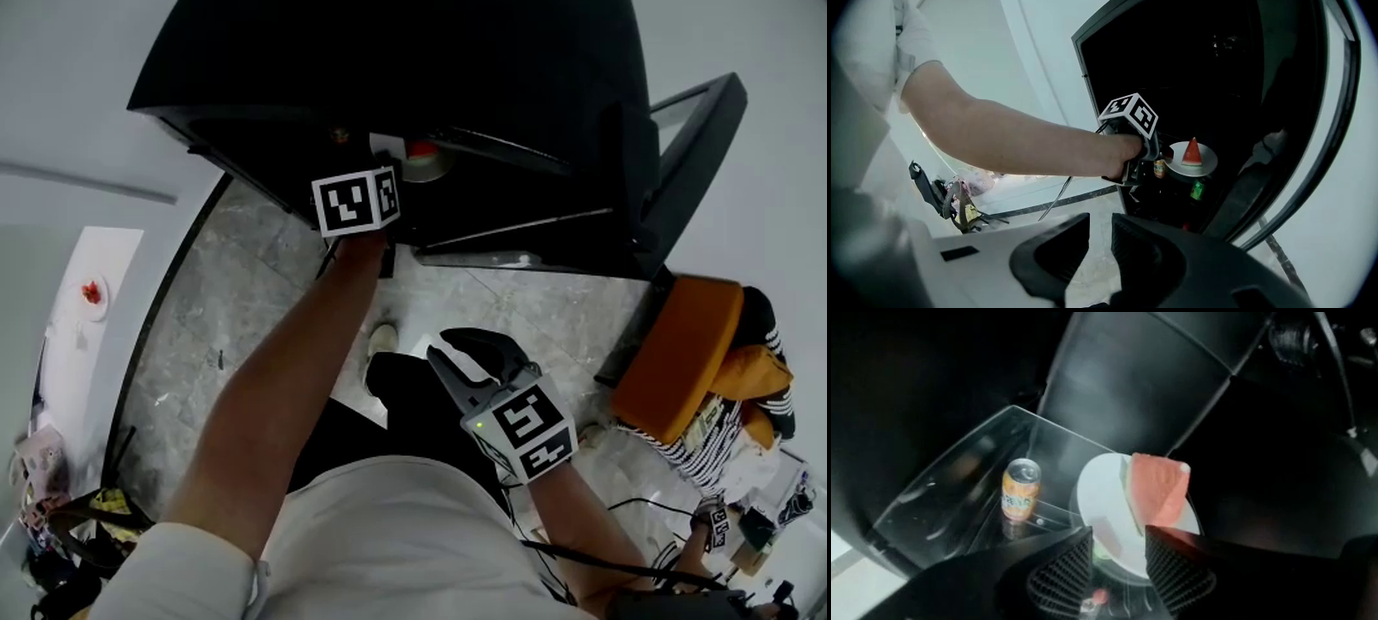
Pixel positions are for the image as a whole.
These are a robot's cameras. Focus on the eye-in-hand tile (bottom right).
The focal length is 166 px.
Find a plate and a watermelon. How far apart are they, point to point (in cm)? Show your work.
Plate: pixel (1101, 505), depth: about 14.9 cm
Watermelon: pixel (1161, 490), depth: about 14.9 cm
Difference in the image plane: about 5.8 cm
Depth difference = 14.9 - 14.9 = 0.0 cm
Distance = sqrt(difference in the image plane^2 + depth difference^2) = sqrt(5.8^2 + 0.0^2) = 5.8 cm
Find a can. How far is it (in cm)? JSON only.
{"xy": [1021, 489], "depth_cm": 23.9}
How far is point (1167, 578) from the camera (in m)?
0.073
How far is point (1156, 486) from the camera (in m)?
0.156
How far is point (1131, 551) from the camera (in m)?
0.127
